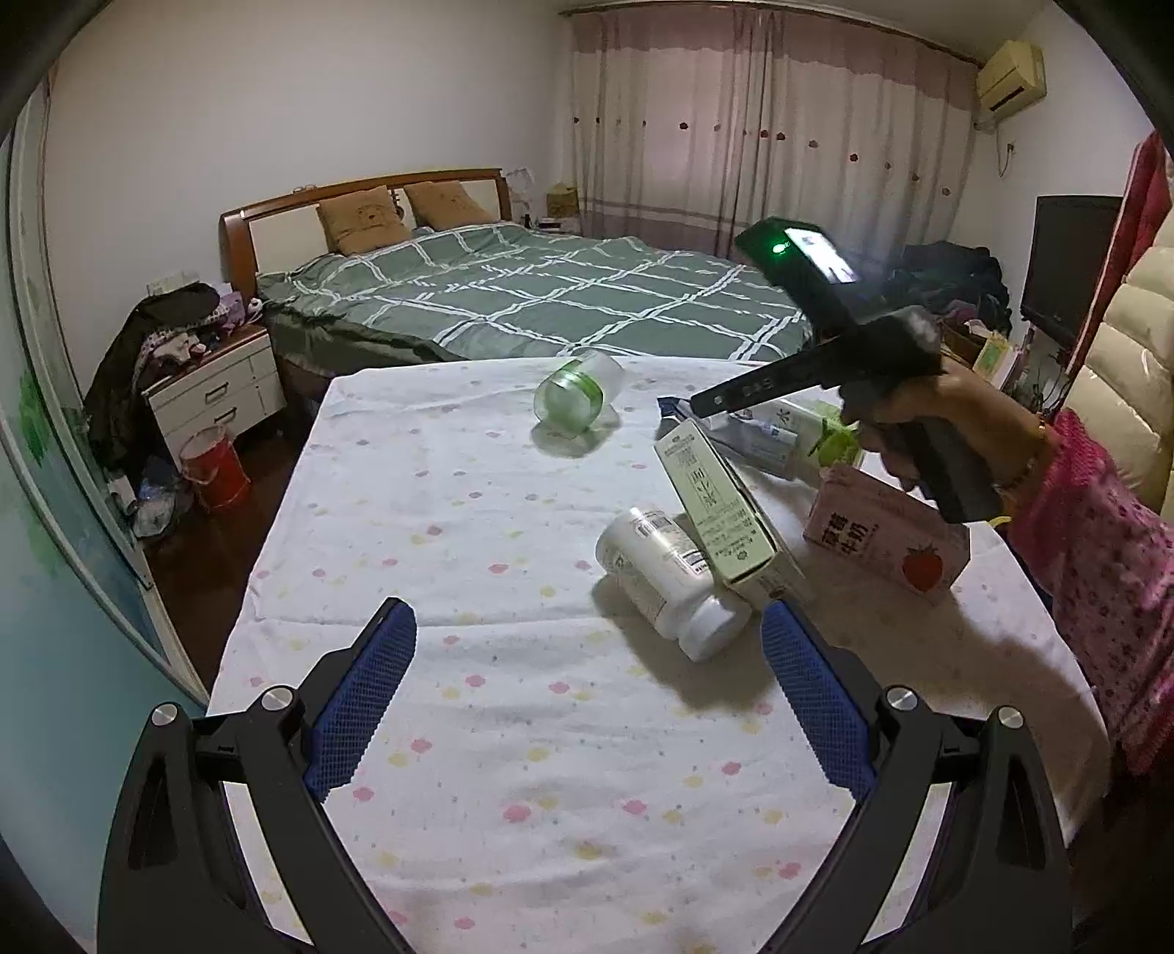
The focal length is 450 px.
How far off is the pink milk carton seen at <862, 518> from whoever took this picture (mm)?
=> 255 mm
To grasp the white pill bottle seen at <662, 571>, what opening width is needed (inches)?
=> 1.7 in
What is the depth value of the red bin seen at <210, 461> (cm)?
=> 117.2 cm
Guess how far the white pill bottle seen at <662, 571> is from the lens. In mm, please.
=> 215 mm
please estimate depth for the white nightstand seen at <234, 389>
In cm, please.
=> 135.2 cm
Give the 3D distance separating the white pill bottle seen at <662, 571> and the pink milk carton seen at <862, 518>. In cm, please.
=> 15.2 cm
